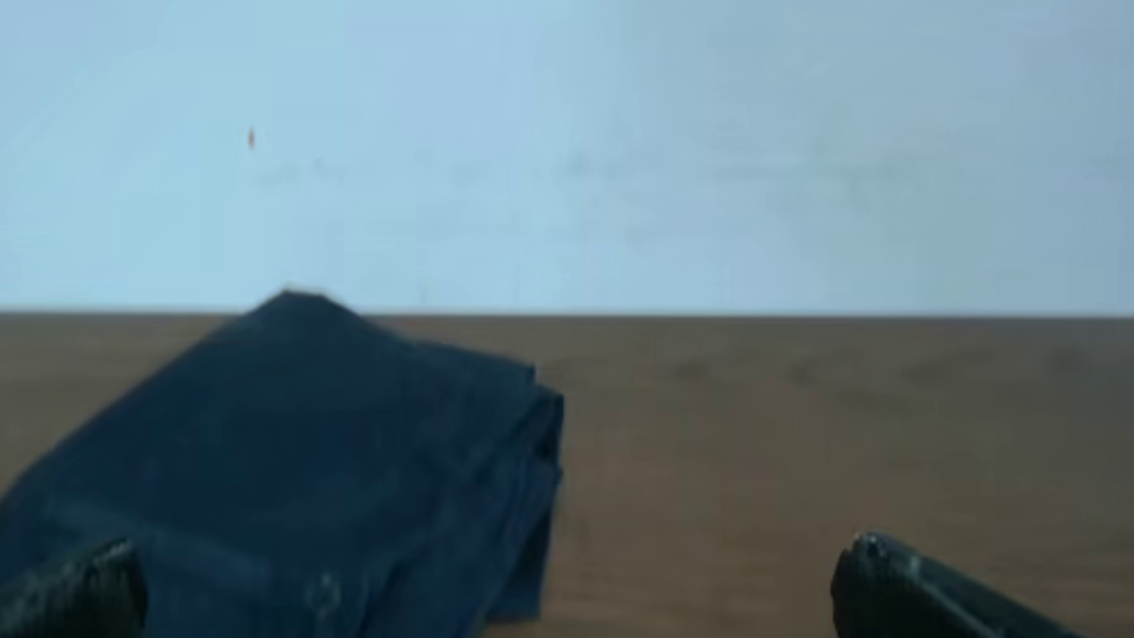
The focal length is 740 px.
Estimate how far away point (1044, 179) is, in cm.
63.6
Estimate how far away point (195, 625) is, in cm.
31.5
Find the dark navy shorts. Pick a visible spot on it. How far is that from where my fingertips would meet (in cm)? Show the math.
Where the fingertips would meet: pixel (486, 573), depth ≈ 9.5 cm
Dark navy shorts: pixel (320, 469), depth ≈ 38.9 cm
Ahead = object depth - fingertip depth = 38.9 - 9.5 = 29.4 cm
Right of the fingertips ≈ -9.1 cm
Down from the fingertips ≈ 4.9 cm
Total distance = √(ahead² + right² + down²) = √(29.4² + (-9.1)² + 4.9²) = 31.2 cm
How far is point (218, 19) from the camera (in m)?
0.55
